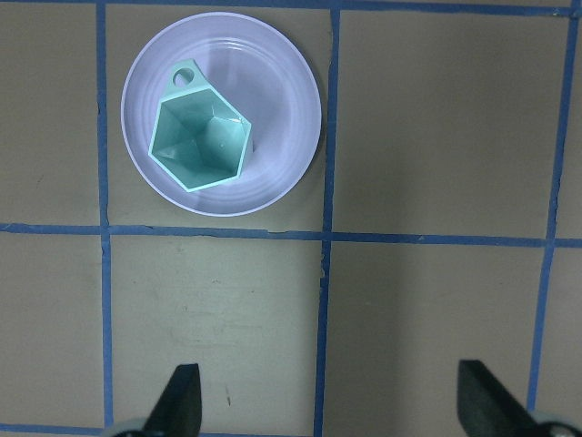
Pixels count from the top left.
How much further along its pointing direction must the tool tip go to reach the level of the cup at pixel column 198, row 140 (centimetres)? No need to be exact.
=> 29 centimetres
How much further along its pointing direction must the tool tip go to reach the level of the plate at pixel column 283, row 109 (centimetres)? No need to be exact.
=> 29 centimetres
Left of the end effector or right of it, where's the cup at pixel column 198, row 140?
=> Left
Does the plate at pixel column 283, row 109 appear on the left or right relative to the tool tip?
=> Left
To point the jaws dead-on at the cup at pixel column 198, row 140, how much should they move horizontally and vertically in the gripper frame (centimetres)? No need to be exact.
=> 11 centimetres to the left and 11 centimetres up
